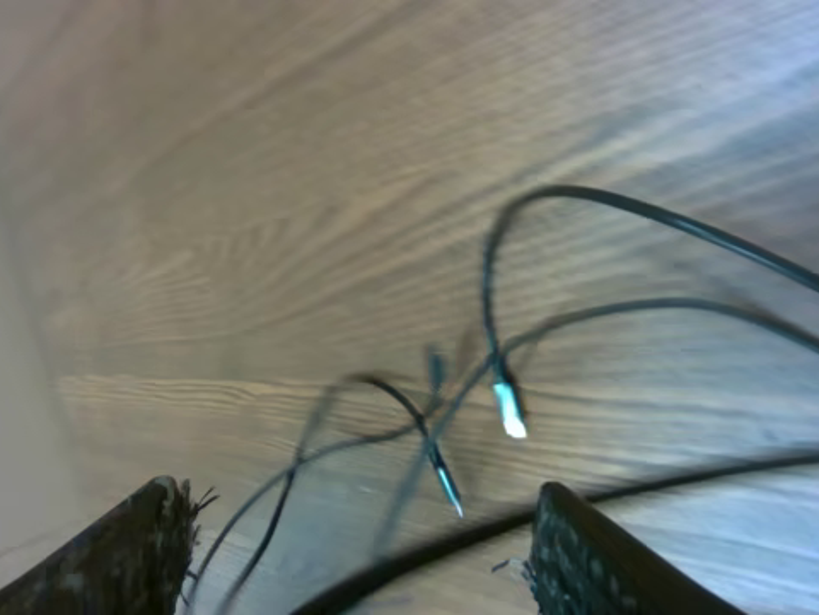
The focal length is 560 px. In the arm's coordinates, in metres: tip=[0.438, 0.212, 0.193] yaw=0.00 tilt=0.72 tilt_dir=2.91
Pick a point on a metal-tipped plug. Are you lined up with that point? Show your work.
Metal-tipped plug: pixel (512, 417)
Where the gripper would land, going straight down: (669, 292)
Offset right in the picture ≈ -0.068 m
Offset up in the picture ≈ -0.083 m
Picture right, in the arm's axes = (cos(yaw), sin(yaw)) = (cos(0.00), sin(0.00)) = (1.000, 0.000)
Picture up, in the arm's axes = (-sin(yaw), cos(yaw)) = (0.000, 1.000)
Move = offset right × picture right + offset up × picture up = -0.068 × (1.000, 0.000) + (-0.083) × (0.000, 1.000) = (-0.068, -0.083) m
Goal = tip + move = (0.438, 0.212) + (-0.068, -0.083) = (0.370, 0.129) m
Distance to move = √((-0.068)² + (-0.083)²) = 0.107 m
Lined up (within 0.02 m)? 0.107 ≥ 0.02, so no
